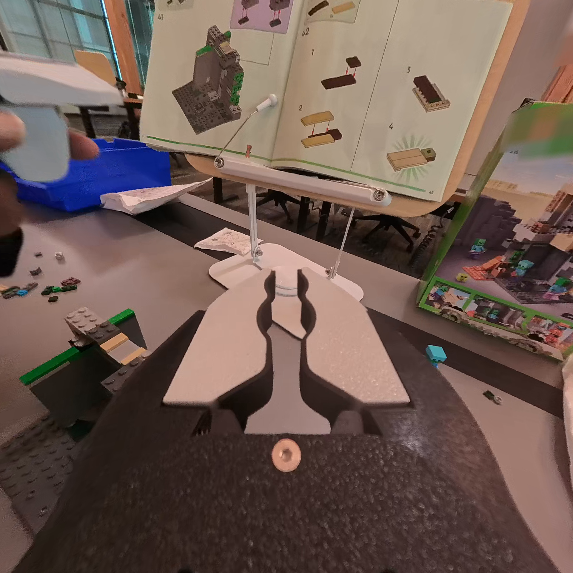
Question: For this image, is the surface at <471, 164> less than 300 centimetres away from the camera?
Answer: Yes

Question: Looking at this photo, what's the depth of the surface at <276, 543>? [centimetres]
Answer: 3.9 centimetres

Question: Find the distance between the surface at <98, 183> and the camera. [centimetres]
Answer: 51.1 centimetres

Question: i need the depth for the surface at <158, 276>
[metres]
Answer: 0.377 metres

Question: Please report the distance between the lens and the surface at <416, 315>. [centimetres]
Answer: 37.5 centimetres

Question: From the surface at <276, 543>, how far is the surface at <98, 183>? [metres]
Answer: 0.669 metres

